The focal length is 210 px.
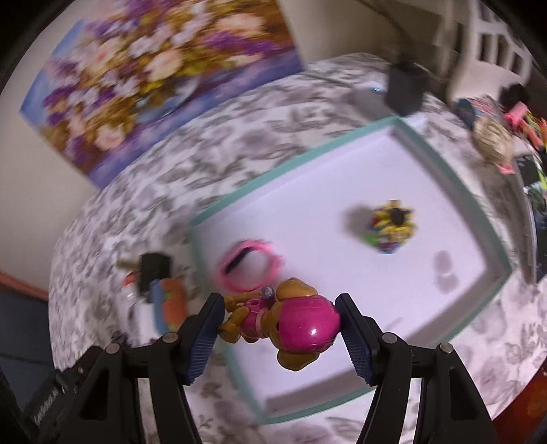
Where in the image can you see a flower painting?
(137, 79)

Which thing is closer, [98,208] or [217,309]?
[217,309]

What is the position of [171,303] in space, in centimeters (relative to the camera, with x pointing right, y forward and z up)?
(-12.2, 21.2, -7.2)

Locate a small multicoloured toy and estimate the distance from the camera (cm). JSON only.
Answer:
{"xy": [391, 227], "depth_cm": 15.4}

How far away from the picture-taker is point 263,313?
0.097m

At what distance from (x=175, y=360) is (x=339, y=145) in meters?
0.248

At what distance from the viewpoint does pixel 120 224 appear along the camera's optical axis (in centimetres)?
31.5

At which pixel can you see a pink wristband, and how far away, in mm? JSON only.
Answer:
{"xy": [251, 265], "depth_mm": 222}

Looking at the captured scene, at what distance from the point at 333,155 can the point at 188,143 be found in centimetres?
26.8

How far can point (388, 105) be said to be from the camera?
20.7 centimetres

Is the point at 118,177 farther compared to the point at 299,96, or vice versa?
the point at 118,177

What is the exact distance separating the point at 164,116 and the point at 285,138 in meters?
0.285

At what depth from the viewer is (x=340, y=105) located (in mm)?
266

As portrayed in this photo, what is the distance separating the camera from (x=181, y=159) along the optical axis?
325mm

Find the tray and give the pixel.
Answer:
[455, 178]

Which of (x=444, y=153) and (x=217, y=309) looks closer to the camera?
(x=217, y=309)

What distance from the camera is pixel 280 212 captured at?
0.764ft

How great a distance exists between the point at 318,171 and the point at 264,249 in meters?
0.113

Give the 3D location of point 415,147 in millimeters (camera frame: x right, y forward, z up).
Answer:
(171, 202, 117)

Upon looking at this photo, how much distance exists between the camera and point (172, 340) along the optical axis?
68 millimetres

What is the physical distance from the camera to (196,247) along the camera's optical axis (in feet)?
0.741
